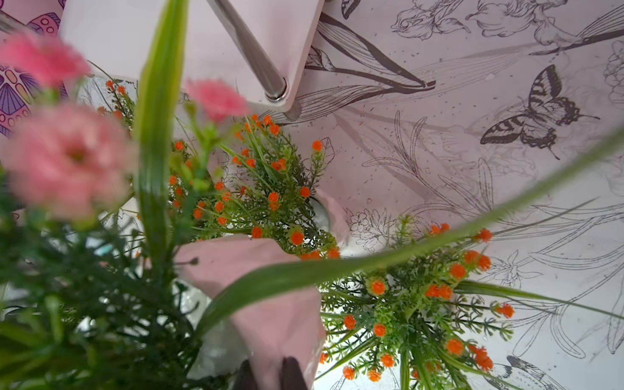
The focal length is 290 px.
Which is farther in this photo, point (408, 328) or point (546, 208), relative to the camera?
point (546, 208)

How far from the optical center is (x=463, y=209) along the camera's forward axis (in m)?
0.337

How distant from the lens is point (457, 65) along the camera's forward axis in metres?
0.360

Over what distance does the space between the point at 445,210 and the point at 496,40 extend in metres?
0.178

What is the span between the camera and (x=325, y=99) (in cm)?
39.6

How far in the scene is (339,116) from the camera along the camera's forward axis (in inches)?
15.27

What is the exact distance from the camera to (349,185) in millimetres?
372

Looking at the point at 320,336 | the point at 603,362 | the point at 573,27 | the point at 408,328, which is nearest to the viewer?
the point at 320,336

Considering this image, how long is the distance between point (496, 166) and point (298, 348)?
1.044 feet

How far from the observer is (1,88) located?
484 mm

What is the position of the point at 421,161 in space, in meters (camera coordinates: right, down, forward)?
(0.120, -0.034, 0.355)

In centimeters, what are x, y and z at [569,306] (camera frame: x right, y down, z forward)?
(23.5, 9.9, 30.3)

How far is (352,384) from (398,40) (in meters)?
0.388

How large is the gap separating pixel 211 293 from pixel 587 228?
0.359 m

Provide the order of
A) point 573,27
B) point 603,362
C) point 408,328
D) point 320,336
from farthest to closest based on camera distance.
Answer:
point 573,27 > point 603,362 > point 408,328 > point 320,336

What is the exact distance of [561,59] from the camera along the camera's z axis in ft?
1.104

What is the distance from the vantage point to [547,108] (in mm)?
333

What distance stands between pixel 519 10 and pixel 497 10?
19 millimetres

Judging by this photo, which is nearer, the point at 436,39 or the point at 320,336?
the point at 320,336

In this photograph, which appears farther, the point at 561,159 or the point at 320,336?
the point at 561,159

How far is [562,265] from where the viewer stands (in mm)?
310

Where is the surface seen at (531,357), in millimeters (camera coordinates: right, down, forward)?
(206, 147, 303)

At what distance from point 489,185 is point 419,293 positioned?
0.633 feet
